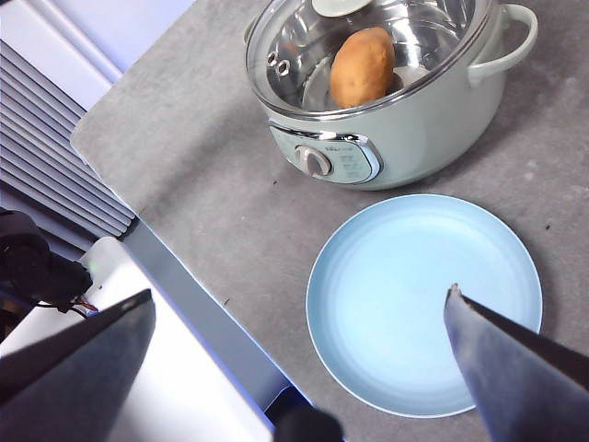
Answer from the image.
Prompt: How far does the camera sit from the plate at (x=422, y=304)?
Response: About 376 mm.

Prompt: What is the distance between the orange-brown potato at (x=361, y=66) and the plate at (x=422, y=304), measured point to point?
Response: Roughly 236 mm in a straight line.

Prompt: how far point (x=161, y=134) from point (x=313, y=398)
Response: Close to 478 mm.

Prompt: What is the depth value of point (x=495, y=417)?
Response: Looks like 106 mm.

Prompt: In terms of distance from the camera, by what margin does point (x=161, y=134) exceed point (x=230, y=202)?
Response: Point (x=161, y=134) is farther by 129 mm.

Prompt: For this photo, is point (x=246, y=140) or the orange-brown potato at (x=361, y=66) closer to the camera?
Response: Pretty sure it's the orange-brown potato at (x=361, y=66).

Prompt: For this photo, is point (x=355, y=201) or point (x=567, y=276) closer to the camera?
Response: It's point (x=567, y=276).

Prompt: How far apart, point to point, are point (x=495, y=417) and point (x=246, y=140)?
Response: Best guess: 521 mm.

